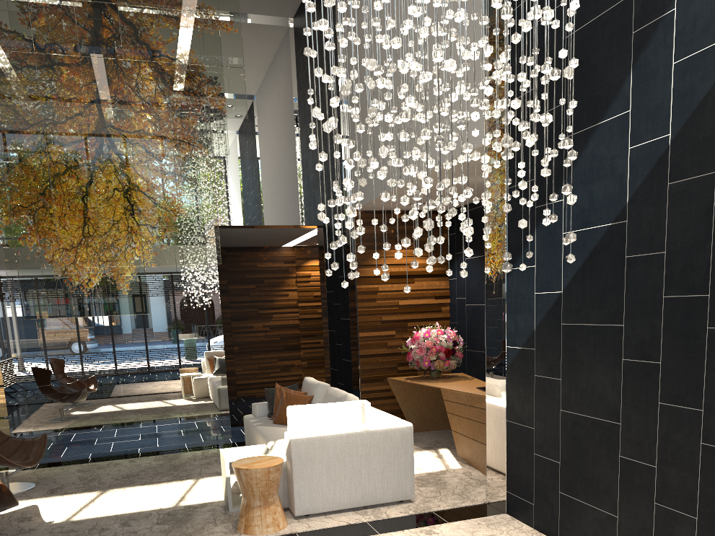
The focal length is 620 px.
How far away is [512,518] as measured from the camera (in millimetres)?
4413

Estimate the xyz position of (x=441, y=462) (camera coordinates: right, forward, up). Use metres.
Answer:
(0.88, 6.16, -1.97)

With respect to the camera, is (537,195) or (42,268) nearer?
(537,195)

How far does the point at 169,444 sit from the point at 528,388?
513 cm

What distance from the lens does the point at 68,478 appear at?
615cm

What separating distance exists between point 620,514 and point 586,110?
2340 mm

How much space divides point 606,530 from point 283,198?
21.9 ft

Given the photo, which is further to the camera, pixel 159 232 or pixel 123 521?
pixel 159 232

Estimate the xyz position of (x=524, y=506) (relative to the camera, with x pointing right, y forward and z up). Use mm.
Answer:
(1232, 4315, -1717)

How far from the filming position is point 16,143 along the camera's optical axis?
24.0 ft

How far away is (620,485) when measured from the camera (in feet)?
11.2

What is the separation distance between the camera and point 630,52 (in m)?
3.56

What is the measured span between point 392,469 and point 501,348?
1.30 meters

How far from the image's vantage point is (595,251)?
12.2ft

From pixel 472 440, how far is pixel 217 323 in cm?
424

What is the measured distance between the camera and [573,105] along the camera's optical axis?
3.01m

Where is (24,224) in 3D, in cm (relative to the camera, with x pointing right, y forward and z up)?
(-372, 725, 46)

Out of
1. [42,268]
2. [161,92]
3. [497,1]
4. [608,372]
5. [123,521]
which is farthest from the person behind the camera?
[161,92]

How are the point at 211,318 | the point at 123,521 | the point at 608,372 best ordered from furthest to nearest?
the point at 211,318 → the point at 123,521 → the point at 608,372

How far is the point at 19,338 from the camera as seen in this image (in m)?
7.93

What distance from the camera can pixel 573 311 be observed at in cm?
389

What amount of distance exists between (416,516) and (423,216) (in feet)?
7.85

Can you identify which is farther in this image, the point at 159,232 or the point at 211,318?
the point at 211,318
